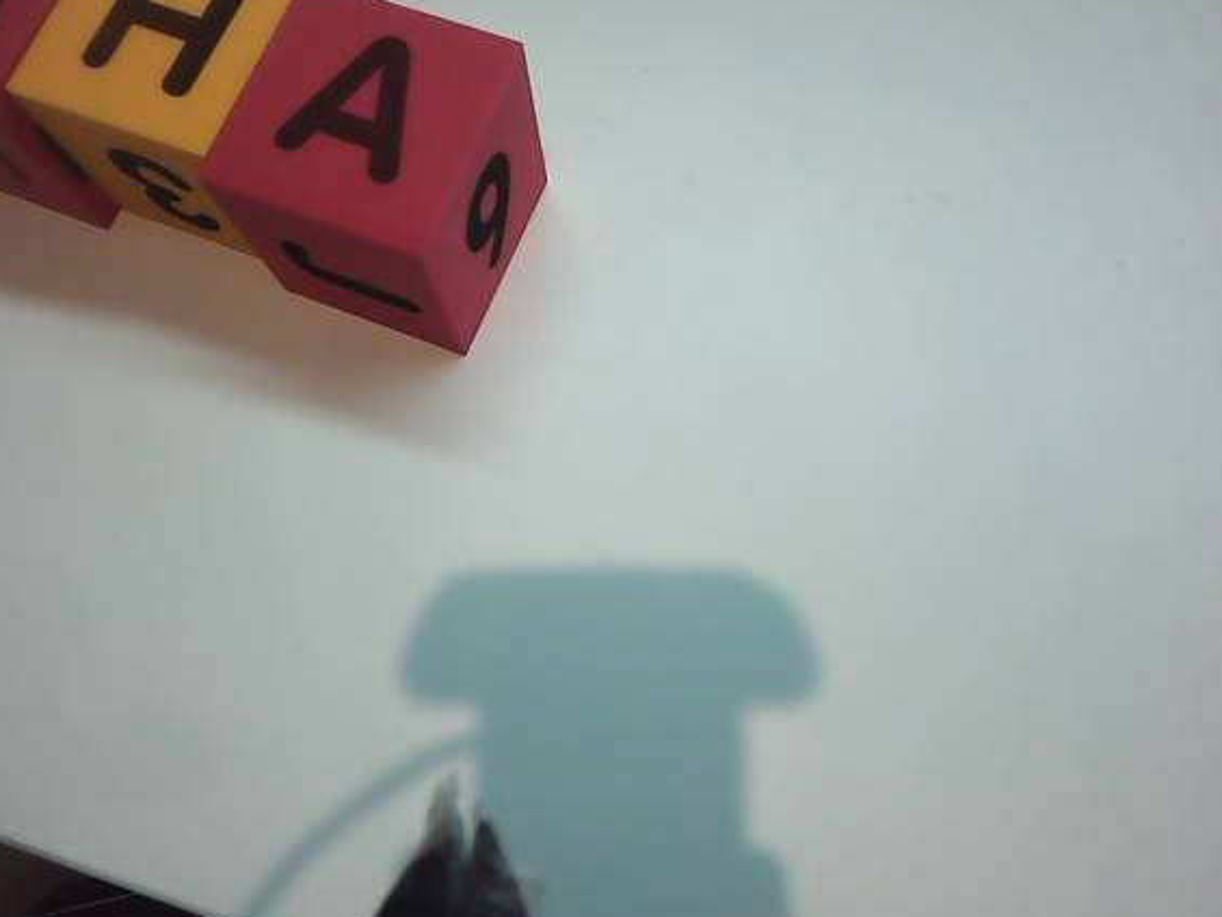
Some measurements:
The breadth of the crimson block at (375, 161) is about 0.068 m.
